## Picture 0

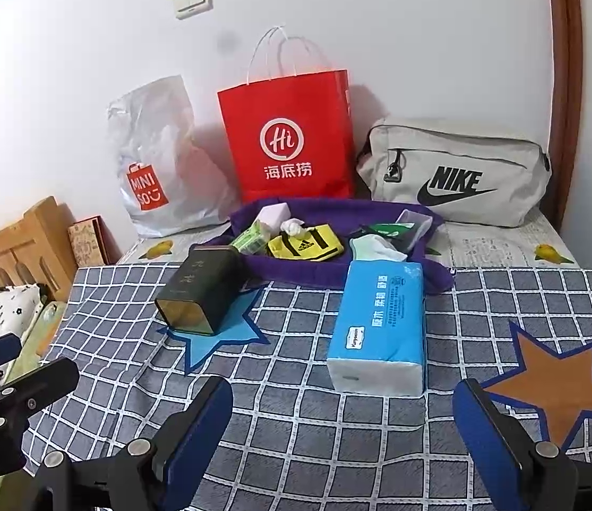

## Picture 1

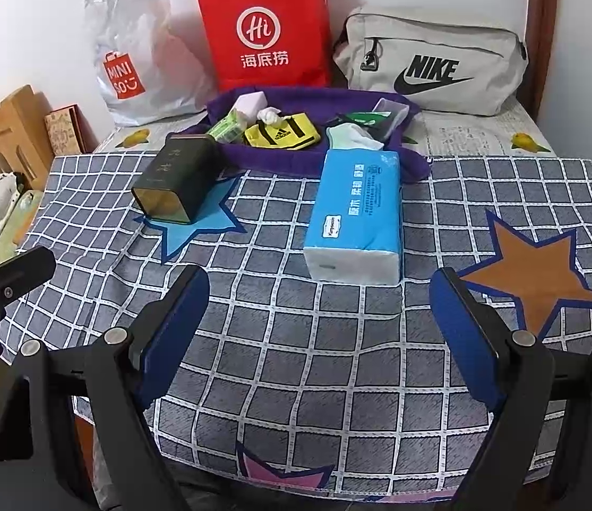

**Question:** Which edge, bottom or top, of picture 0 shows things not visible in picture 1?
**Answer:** top

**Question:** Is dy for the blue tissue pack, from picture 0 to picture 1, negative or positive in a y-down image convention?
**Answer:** negative

